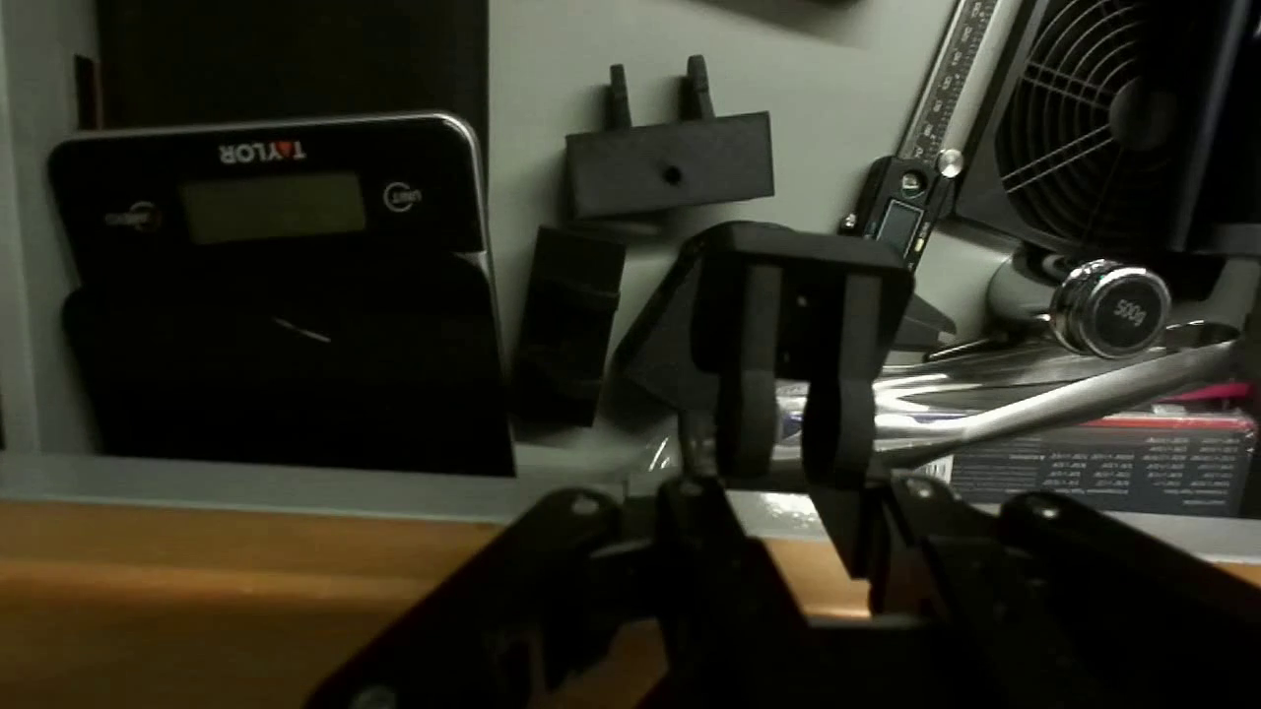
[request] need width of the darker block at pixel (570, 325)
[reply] 1.4 inches
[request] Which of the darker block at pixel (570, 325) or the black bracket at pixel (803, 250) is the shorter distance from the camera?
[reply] the black bracket
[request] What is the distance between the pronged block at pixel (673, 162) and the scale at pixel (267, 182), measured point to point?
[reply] 5.7 inches
